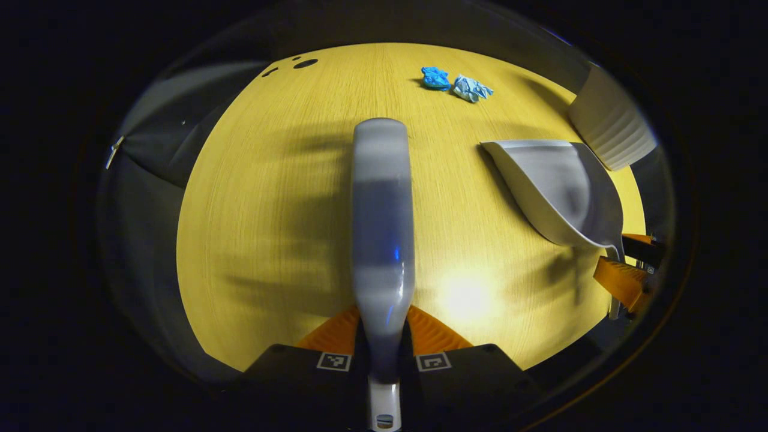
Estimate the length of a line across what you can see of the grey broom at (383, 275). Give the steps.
True span ≈ 3.5 cm
Edge pixels: (352, 275), (414, 275)
Apparent span = 414 - 352 = 62 px
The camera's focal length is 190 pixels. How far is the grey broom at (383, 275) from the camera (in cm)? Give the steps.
Depth = focal length · true span / apparent span = 190 · 3.5 / 62 = 10.7 cm
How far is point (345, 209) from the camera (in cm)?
16.5
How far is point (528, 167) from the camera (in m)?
0.175
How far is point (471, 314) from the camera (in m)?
0.140
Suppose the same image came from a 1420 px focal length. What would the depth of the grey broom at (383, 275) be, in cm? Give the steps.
Depth = focal length · true span / apparent span = 1420 · 3.5 / 62 = 80.2 cm
